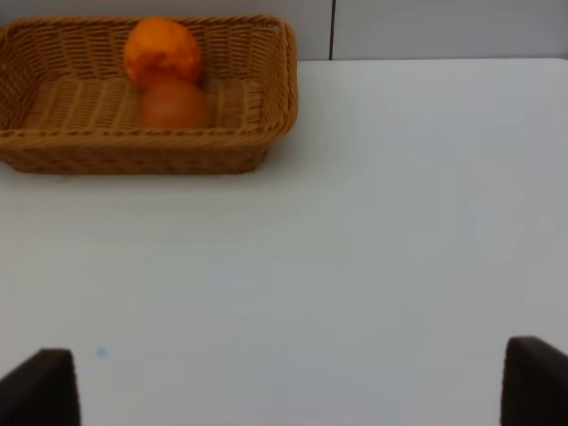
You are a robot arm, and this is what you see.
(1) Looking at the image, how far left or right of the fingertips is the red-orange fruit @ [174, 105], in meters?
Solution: left 0.086
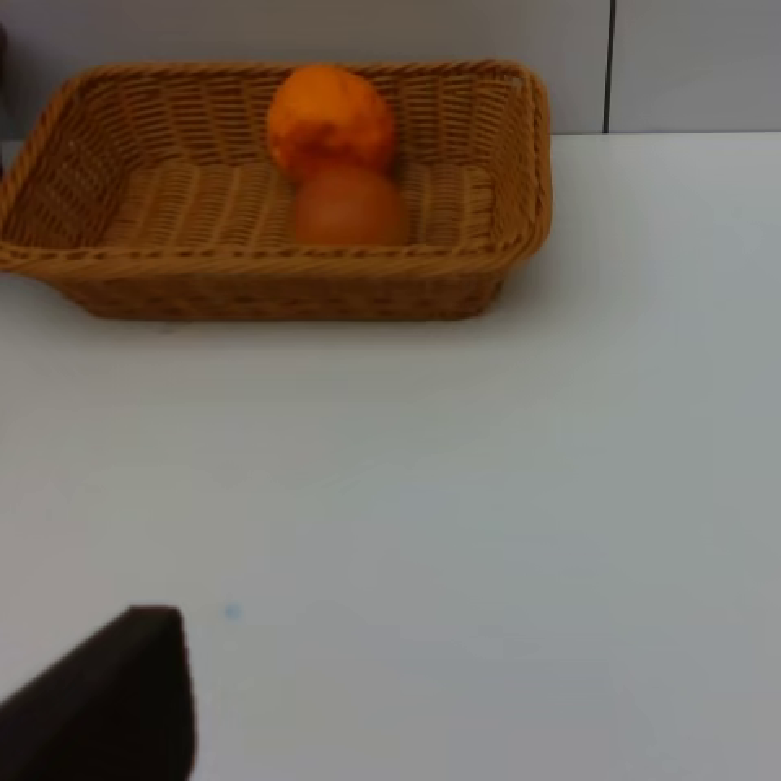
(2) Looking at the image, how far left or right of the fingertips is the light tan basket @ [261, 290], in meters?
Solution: left 0.130
